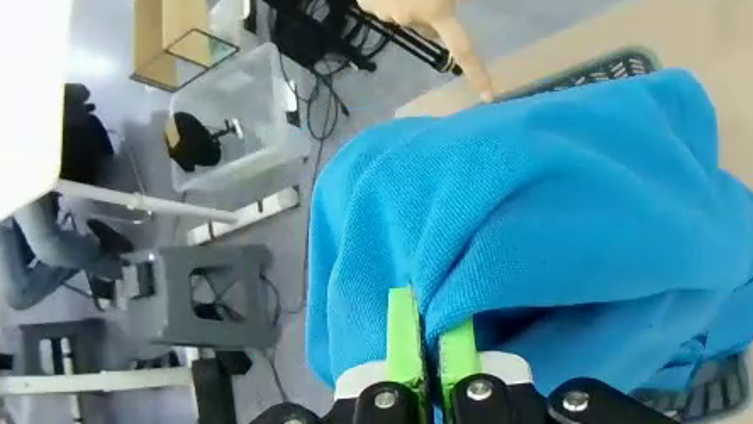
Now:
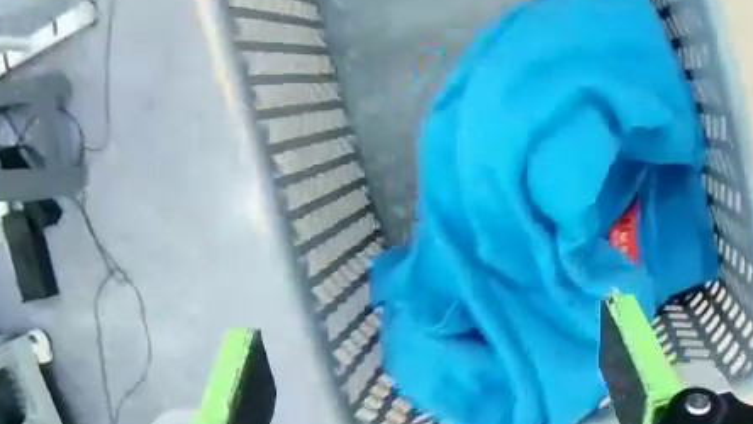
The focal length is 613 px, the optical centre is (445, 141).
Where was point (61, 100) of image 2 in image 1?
[263, 268]
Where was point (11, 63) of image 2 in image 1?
[215, 232]
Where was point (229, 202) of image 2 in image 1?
hidden
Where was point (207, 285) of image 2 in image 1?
out of view
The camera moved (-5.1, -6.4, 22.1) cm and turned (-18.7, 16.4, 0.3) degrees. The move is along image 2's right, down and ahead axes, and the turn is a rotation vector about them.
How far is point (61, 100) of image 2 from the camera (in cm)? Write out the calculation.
Match in image 1: (263, 268)
Lens distortion: too large to triangulate
Depth ≈ 148.0 cm
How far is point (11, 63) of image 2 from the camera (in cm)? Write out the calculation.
Match in image 1: (215, 232)
Lens distortion: too large to triangulate
Depth ≈ 149.1 cm
